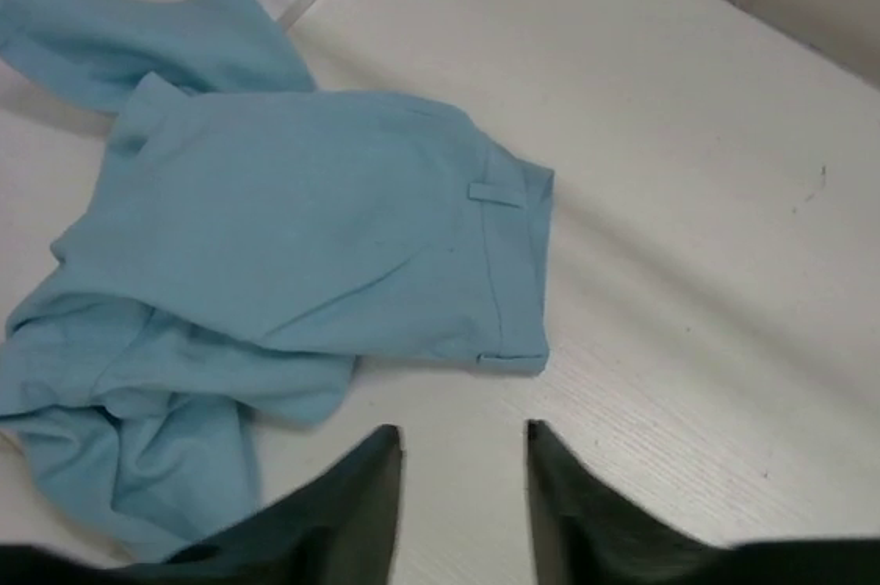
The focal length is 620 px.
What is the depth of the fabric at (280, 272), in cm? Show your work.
Actual size: about 32.0 cm
Opposite edges: (54, 272), (544, 272)
Size in the image = 544 - 54 = 490 px
Distance = focal length * actual size / size in the image = 620 * 32.0 / 490 = 40.5 cm
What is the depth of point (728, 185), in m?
0.531
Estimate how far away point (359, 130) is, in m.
0.458
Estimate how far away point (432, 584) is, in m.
0.419
